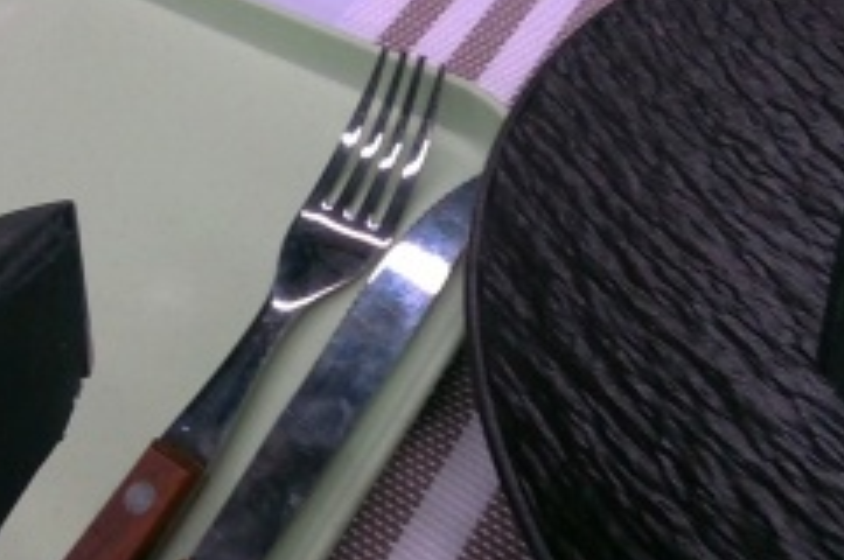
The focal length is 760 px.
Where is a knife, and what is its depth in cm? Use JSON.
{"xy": [407, 278], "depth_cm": 16.9}
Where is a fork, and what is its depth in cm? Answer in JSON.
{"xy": [344, 222], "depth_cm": 18.3}
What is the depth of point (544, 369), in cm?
13.9
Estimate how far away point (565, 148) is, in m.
0.167
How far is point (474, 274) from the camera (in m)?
0.148
